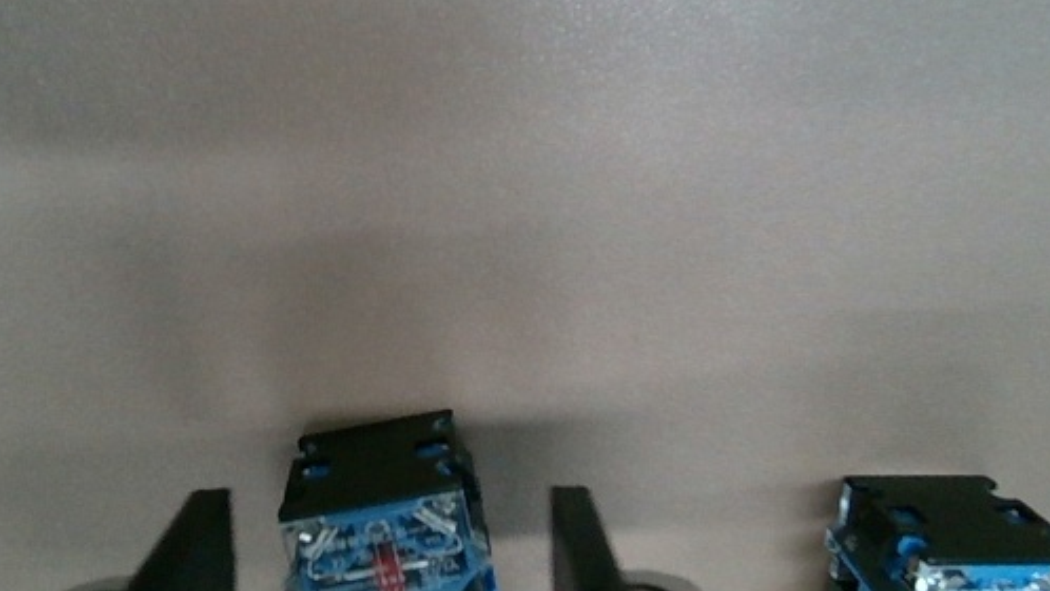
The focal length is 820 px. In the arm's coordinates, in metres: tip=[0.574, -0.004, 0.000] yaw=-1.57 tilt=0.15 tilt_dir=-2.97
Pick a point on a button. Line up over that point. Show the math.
Button: at (386, 560)
Going straight down, the gripper lands at: (389, 522)
Gap right in the picture ≈ 0.001 m
Gap up in the picture ≈ 0.008 m (measured parallel to the ground, though from here the point appears below the landing spot)
Picture right, in the arm's axes = (cos(yaw), sin(yaw)) = (cos(-1.57), sin(-1.57)) = (0.001, -1.000)
Picture up, in the arm's axes = (-sin(yaw), cos(yaw)) = (1.000, 0.001)
Move = gap right × picture right + gap up × picture up = 0.001 × (0.001, -1.000) + 0.008 × (1.000, 0.001) = (0.008, -0.001) m
Goal = tip + move = (0.574, -0.004) + (0.008, -0.001) = (0.582, -0.005) m
Distance to move = √(0.008² + (-0.001)²) = 0.008 m
Already lined up (within 0.02 m)? 0.008 < 0.02, so yes
